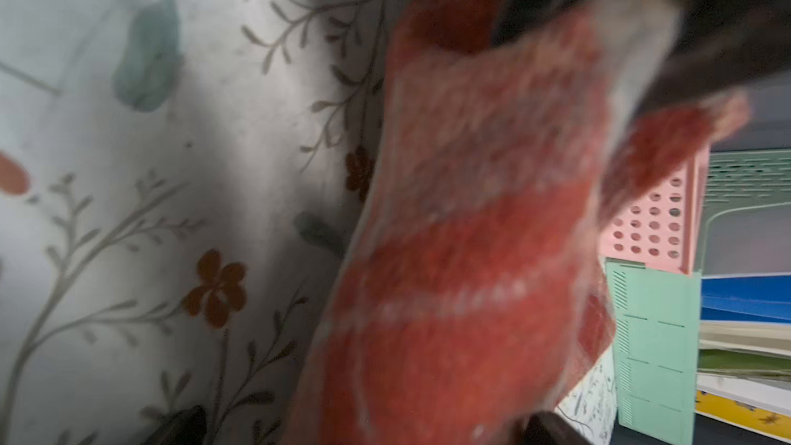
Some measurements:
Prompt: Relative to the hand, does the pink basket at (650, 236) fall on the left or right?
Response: right

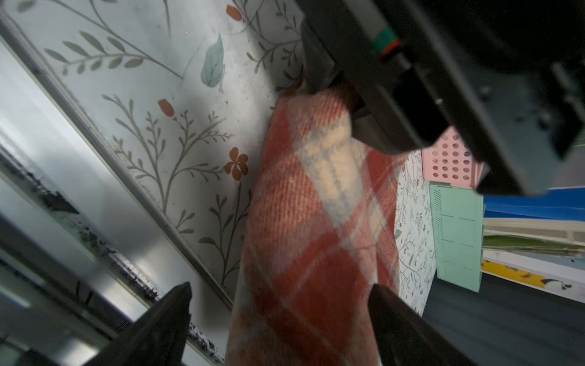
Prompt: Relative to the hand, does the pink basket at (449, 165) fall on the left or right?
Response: right

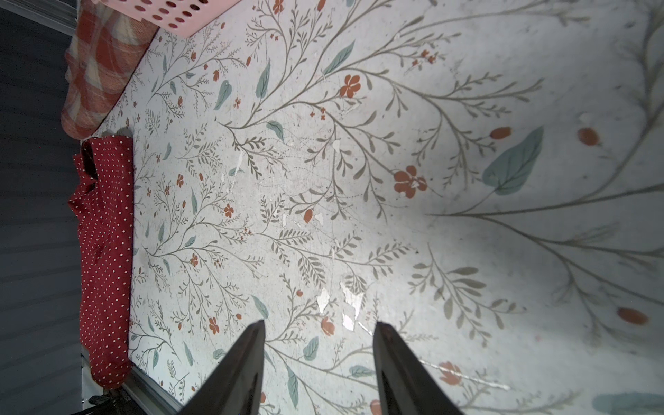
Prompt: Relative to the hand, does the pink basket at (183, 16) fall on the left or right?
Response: left

